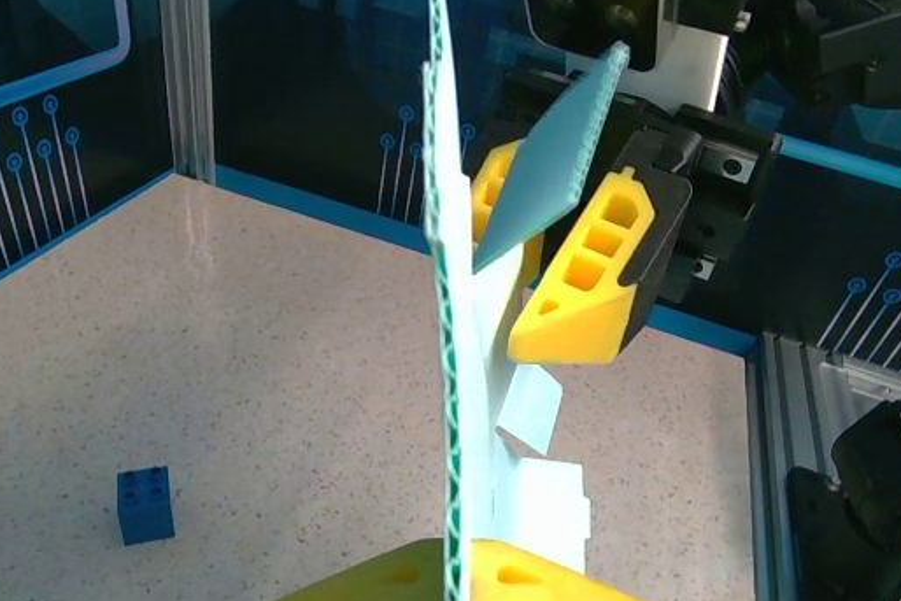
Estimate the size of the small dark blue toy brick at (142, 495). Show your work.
Real span ≈ 4.7 cm
Endpoints: (140, 470), (148, 539)
Span in the image = √((148 - 140)² + (539 - 470)²) = 69 px
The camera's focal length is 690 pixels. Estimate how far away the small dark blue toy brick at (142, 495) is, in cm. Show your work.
Distance from the camera = focal length · real span / span in the image = 690 · 4.7 / 69 = 47.0 cm
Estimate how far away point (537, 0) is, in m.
0.20
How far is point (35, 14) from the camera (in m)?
0.61
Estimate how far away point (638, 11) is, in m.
0.18
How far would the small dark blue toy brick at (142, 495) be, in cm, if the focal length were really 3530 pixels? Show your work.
Distance from the camera = focal length · real span / span in the image = 3530 · 4.7 / 69 = 240.4 cm
